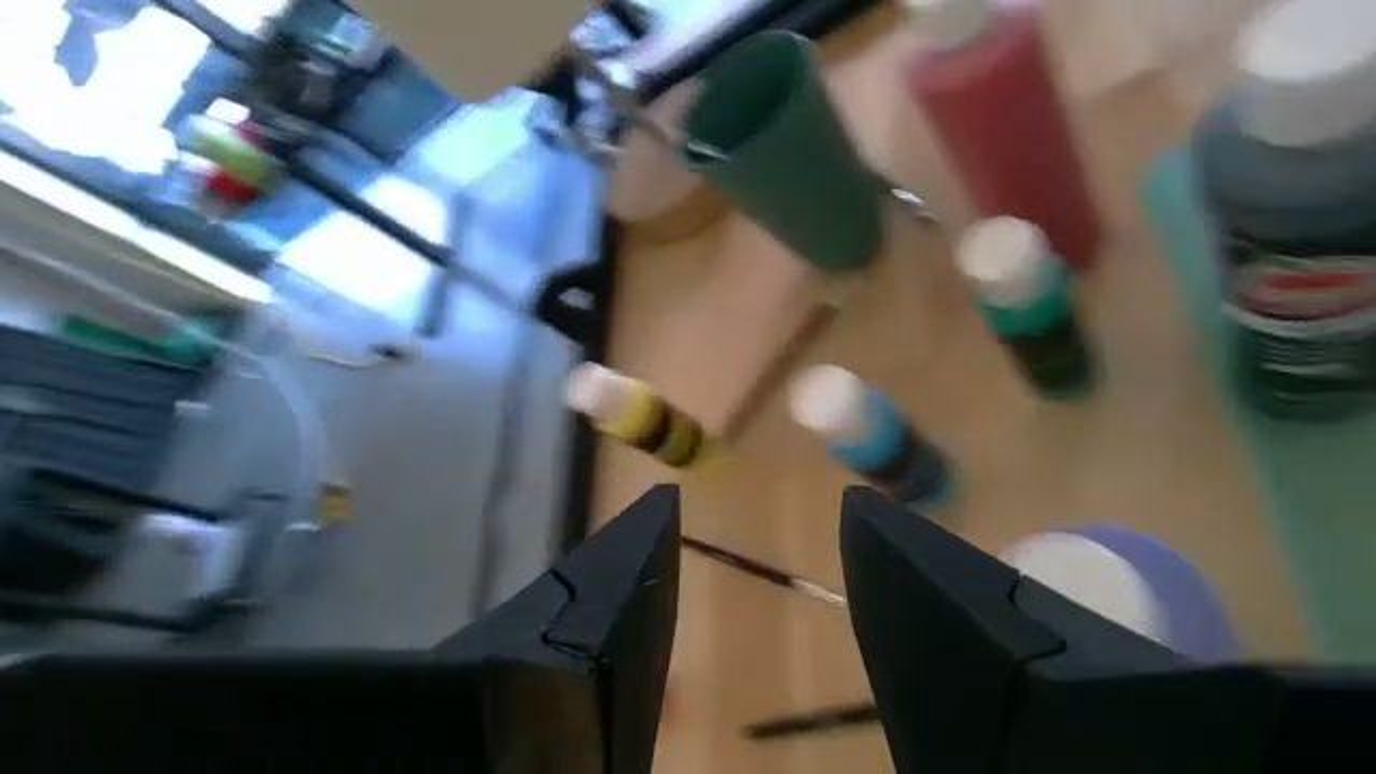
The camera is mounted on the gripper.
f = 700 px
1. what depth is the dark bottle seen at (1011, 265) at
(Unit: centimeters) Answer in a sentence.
Looking through the camera, the dark bottle seen at (1011, 265) is about 24.6 cm away.
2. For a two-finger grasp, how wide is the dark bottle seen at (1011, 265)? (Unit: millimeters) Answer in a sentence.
In reality, the dark bottle seen at (1011, 265) is 30 mm wide.
